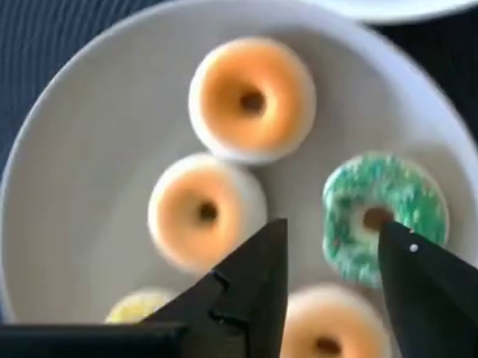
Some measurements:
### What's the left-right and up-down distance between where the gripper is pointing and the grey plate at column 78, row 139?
Approximately 10.7 centimetres to the left and 0.6 centimetres up.

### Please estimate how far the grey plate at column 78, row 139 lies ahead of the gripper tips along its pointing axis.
The grey plate at column 78, row 139 is 7.8 centimetres ahead.

